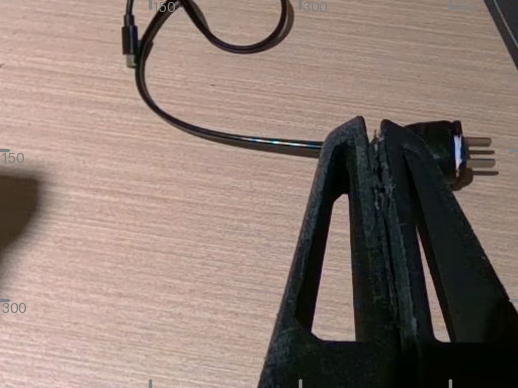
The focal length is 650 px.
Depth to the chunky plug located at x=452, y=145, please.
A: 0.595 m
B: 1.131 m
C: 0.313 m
C
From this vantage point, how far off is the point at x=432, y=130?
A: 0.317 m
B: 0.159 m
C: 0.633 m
A
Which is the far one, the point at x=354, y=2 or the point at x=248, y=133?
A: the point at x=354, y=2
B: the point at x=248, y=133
A
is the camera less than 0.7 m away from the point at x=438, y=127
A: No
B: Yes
B
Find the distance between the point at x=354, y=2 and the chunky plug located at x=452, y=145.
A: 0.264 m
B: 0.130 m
B
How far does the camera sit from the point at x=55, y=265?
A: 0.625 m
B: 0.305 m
B
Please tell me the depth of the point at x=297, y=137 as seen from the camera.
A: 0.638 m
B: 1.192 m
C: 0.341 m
C
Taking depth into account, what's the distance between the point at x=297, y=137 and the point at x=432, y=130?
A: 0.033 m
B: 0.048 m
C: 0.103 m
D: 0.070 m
D
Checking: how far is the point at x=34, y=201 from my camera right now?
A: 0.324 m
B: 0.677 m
A
